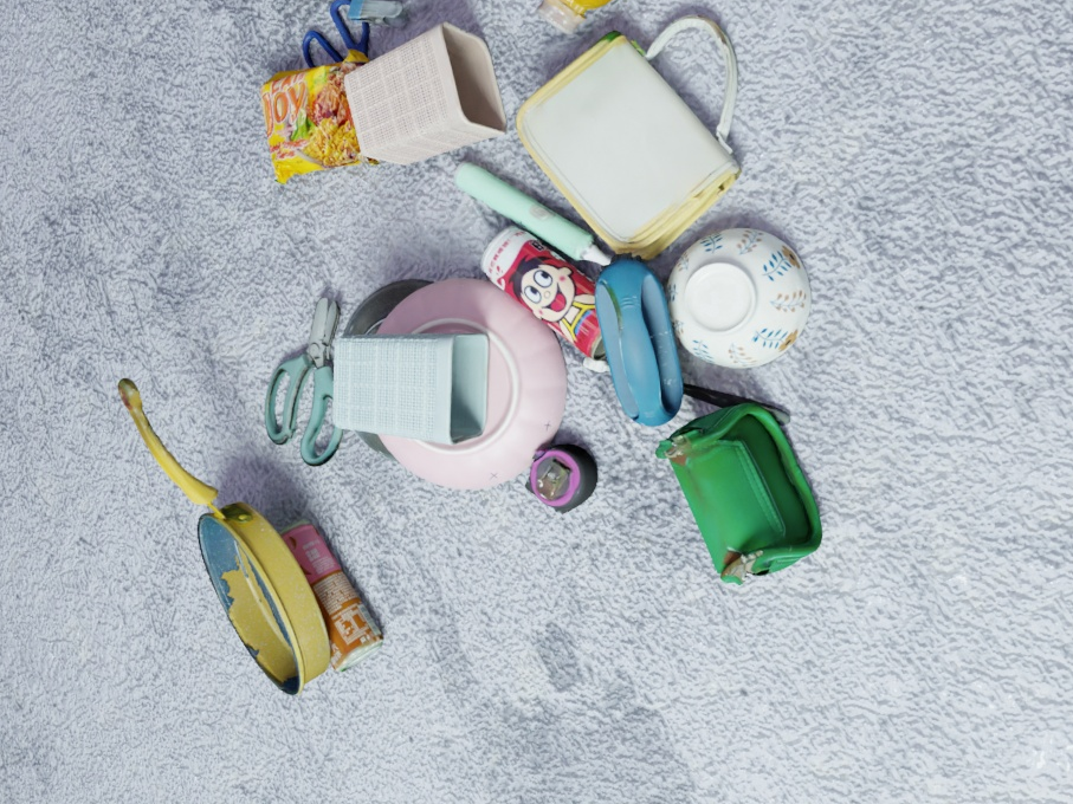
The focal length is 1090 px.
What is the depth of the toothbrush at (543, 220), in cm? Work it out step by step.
Edge pixels: (456, 168), (610, 264)
Physical span across the view ≈ 15.7 cm
Span in pixels = √((610 - 456)² + (264 - 168)²) = 181 px
Depth = focal length × physical span / span in pixels = 1090 × 15.7 / 181 = 94.5 cm
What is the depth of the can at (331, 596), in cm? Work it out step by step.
Edge pixels: (303, 522), (357, 662)
Physical span across the view ≈ 14.9 cm
Span in pixels = √((357 - 303)² + (662 - 522)²) = 150 px
Depth = focal length × physical span / span in pixels = 1090 × 14.9 / 150 = 108.3 cm
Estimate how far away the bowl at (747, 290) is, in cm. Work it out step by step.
Edge pixels: (668, 298), (811, 298)
Physical span across the view ≈ 11.2 cm
Span in pixels = 811 - 668 = 143 px
Depth = focal length × physical span / span in pixels = 1090 × 11.2 / 143 = 85.4 cm
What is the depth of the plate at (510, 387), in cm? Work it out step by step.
Edge pixels: (471, 278), (471, 490)
Physical span across the view ≈ 19.0 cm
Span in pixels = 490 - 278 = 212 px
Depth = focal length × physical span / span in pixels = 1090 × 19.0 / 212 = 97.7 cm
